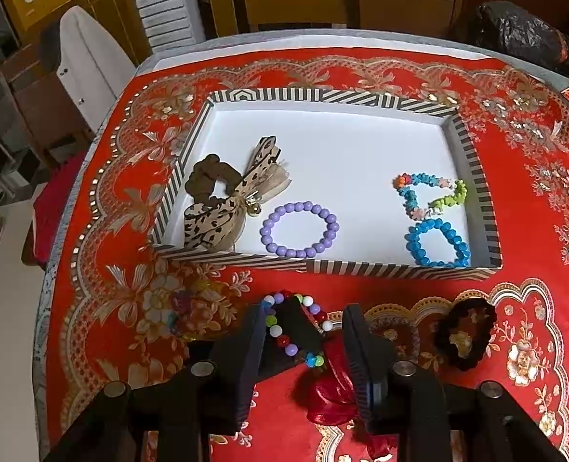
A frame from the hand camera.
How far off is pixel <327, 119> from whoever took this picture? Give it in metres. About 0.361 m
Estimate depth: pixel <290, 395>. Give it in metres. About 0.219 m
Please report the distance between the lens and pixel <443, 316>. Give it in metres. About 0.238 m
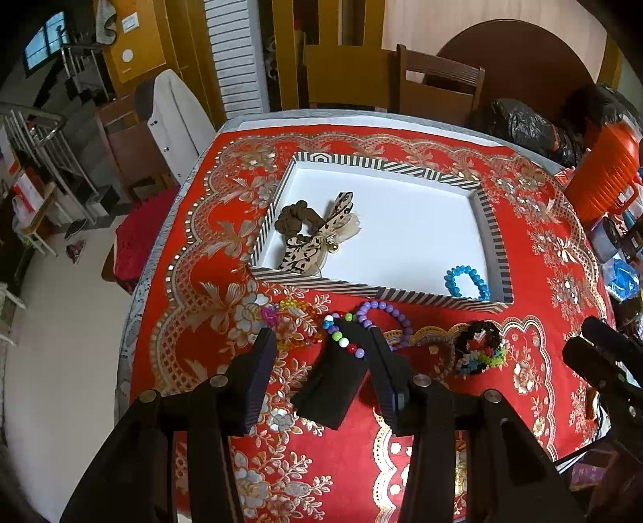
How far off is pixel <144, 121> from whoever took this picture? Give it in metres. About 0.623 m
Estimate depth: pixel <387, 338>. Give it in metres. About 0.265 m
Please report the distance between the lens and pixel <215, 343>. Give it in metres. About 0.260 m
